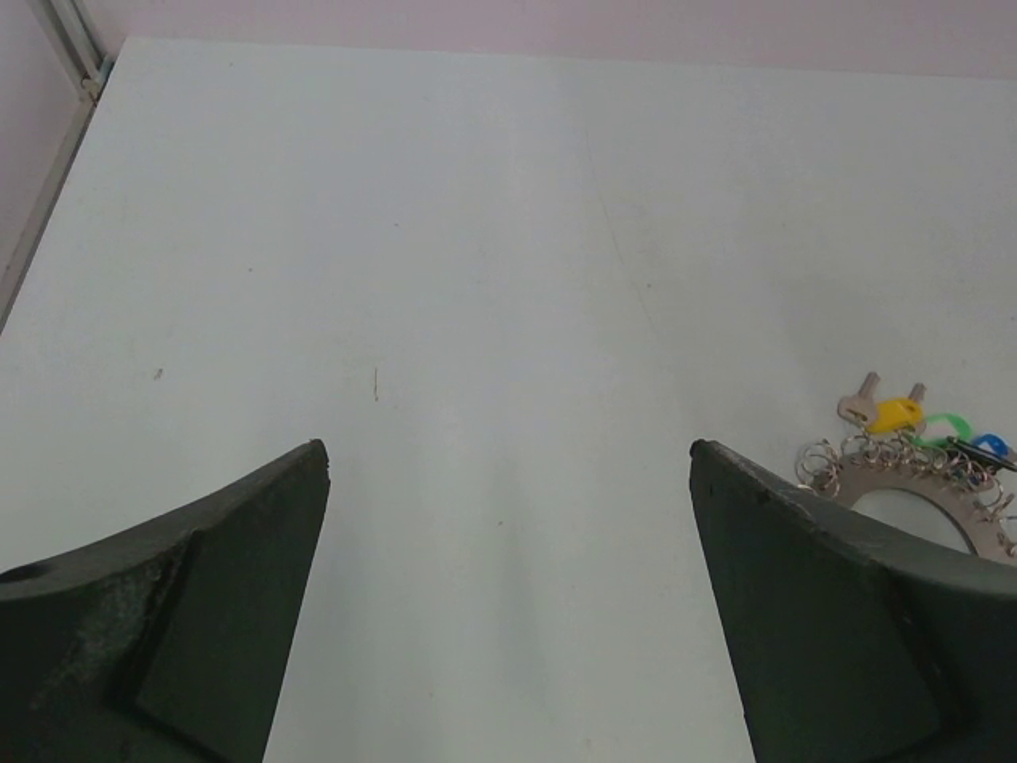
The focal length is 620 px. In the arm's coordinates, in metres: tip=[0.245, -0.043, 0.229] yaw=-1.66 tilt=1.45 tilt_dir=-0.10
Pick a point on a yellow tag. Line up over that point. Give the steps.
Yellow tag: at (895, 414)
Where the gripper would land: (475, 640)
Error right in the image ≈ 0.293 m
Error up in the image ≈ 0.154 m
Image right, in the arm's axes = (cos(yaw), sin(yaw)) = (cos(-1.66), sin(-1.66)) = (-0.089, -0.996)
Image up, in the arm's axes = (-sin(yaw), cos(yaw)) = (0.996, -0.089)
Move = error right × image right + error up × image up = 0.293 × (-0.089, -0.996) + 0.154 × (0.996, -0.089) = (0.127, -0.306) m
Target = tip + move = (0.245, -0.043) + (0.127, -0.306) = (0.372, -0.349) m
Distance to move = √(0.127² + (-0.306)²) = 0.331 m
Lined up already (within 0.02 m)? 0.331 ≥ 0.02, so no
